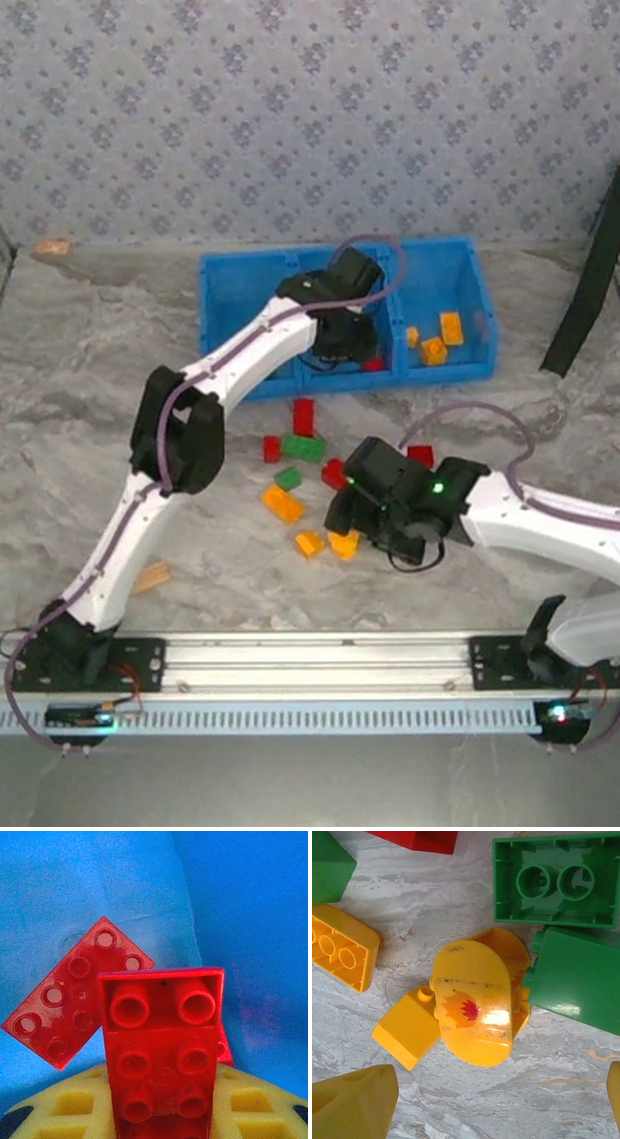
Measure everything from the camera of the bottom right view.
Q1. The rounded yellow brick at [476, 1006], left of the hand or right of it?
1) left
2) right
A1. 1)

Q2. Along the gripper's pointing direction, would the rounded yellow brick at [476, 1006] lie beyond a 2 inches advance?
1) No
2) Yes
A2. 1)

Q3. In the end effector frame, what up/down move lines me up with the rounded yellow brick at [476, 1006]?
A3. 0.4 inches up

